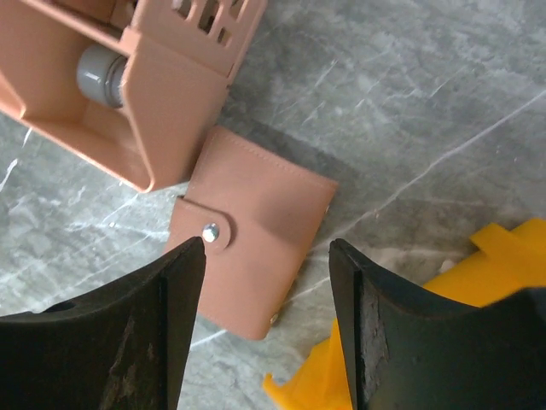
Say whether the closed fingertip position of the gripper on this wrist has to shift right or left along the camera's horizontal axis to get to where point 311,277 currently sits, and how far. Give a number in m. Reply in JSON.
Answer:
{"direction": "right", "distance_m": 0.023}

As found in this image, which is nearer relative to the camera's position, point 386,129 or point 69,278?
point 386,129

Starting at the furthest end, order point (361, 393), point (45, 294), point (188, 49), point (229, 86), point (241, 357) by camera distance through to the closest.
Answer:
1. point (45, 294)
2. point (241, 357)
3. point (229, 86)
4. point (188, 49)
5. point (361, 393)

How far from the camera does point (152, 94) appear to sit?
0.418ft

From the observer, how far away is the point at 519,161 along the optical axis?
0.551 feet

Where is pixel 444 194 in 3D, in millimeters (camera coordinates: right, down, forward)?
(88, -4, 178)

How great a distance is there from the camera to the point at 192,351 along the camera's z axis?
230 millimetres

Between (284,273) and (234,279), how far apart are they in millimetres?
29

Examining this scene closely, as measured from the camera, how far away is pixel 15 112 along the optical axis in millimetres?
176

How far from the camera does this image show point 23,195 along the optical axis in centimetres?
23.6

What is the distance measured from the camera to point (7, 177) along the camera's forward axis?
0.24m

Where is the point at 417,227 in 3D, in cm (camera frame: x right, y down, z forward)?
(7.6, 1.4, 18.4)

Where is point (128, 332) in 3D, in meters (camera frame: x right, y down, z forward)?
(-0.033, 0.029, 0.073)

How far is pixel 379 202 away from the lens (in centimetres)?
18.6

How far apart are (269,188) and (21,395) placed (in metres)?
0.14

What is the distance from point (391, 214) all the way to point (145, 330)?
0.469ft

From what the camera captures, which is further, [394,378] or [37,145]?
[37,145]

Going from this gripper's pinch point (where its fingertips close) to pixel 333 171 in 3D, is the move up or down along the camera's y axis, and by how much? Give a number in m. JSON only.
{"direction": "up", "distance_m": 0.034}

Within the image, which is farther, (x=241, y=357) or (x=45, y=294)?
(x=45, y=294)

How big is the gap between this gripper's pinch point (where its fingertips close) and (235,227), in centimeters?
3.9

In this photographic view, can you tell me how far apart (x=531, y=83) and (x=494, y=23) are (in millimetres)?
34

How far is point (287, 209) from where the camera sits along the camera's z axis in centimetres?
17.7

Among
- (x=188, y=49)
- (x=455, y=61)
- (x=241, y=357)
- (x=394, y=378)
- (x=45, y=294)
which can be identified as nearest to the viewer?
(x=394, y=378)

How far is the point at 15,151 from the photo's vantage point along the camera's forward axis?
23.1 cm

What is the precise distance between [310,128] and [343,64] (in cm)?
3.7

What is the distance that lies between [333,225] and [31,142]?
211 millimetres

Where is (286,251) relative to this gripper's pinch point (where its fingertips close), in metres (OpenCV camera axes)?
(0.007, 0.010, 0.032)
